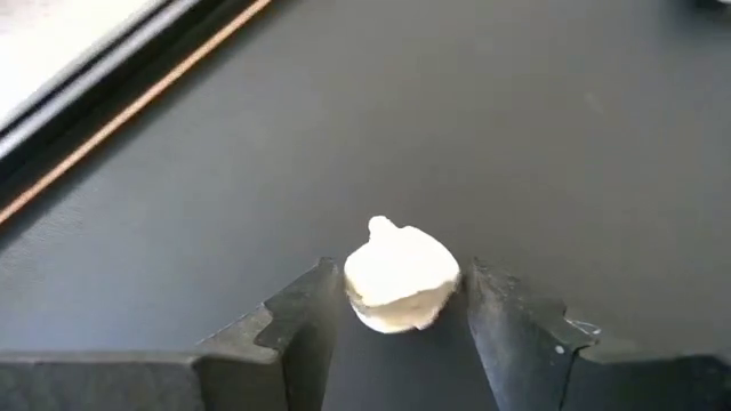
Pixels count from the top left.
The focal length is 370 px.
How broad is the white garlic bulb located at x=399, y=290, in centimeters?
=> 3.1 centimeters
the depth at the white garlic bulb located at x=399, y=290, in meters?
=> 0.103 meters
